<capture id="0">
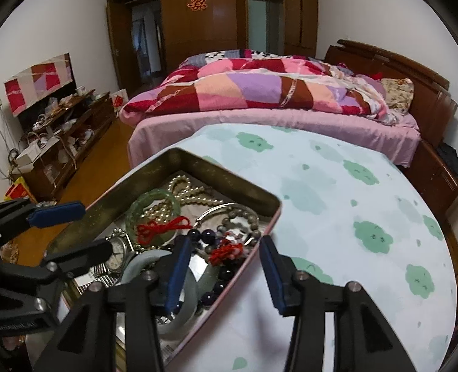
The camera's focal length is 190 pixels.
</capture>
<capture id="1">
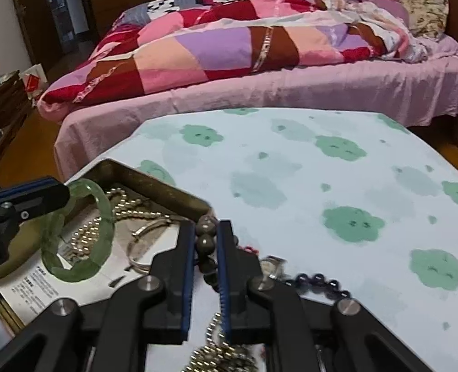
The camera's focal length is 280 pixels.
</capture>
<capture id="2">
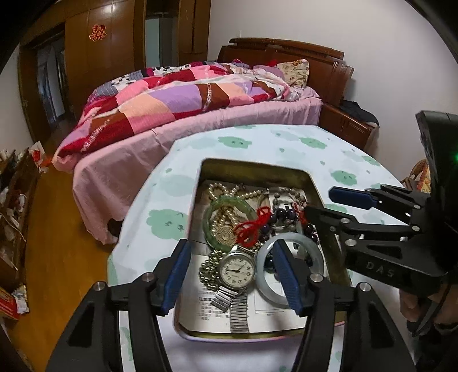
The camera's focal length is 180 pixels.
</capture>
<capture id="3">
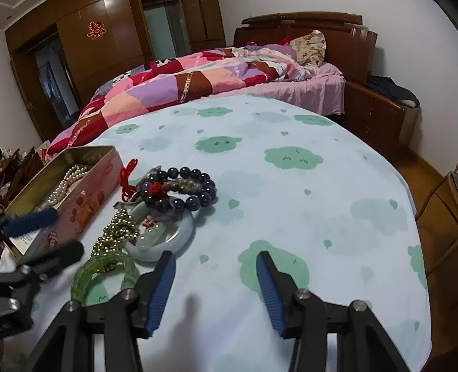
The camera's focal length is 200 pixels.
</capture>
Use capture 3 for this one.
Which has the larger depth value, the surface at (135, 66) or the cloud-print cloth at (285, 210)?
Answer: The surface at (135, 66).
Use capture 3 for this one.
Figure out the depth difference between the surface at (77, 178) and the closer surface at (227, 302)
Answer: Approximately 0.145m.
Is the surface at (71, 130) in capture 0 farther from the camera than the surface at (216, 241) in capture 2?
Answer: Yes.
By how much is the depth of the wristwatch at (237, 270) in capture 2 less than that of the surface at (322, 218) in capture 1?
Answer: 0.130m.
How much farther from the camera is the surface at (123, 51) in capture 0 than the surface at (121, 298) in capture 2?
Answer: 2.217m.
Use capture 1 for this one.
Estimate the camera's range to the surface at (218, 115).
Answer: Approximately 0.423m.
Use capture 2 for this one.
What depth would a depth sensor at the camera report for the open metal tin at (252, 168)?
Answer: Approximately 0.232m.
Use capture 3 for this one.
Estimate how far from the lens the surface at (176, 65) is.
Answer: Approximately 1.096m.
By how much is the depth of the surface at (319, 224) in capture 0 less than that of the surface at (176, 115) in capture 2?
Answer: 0.536m.
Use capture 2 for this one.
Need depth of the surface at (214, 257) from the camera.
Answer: Approximately 0.158m.
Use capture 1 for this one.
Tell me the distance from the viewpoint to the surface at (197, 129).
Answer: Approximately 0.397m.
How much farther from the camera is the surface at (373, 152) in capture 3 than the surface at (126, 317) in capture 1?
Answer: 0.159m.
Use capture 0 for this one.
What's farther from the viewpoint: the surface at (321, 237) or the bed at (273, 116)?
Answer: The bed at (273, 116).
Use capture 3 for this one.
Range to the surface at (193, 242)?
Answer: Approximately 0.165m.
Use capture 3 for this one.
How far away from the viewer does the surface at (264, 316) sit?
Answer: Approximately 0.111m.
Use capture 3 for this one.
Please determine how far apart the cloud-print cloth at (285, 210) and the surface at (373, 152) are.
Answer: Approximately 0.173m.
